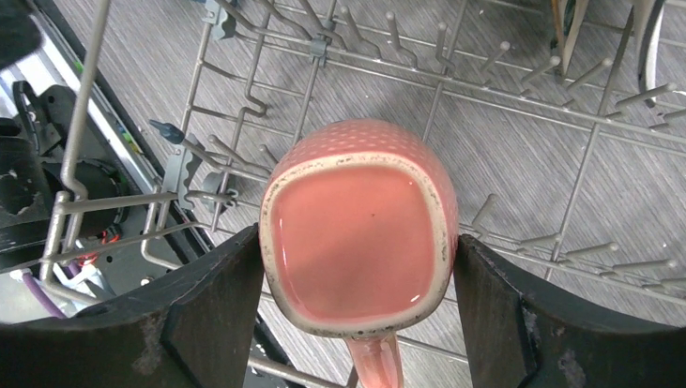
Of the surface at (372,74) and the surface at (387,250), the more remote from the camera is the surface at (372,74).
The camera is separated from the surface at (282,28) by 32.9 cm.
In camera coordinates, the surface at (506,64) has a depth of 29.5 cm.
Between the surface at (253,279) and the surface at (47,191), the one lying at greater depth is the surface at (47,191).
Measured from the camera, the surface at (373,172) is 11.0 cm away.
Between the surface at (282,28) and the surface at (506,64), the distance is 17.7 cm.
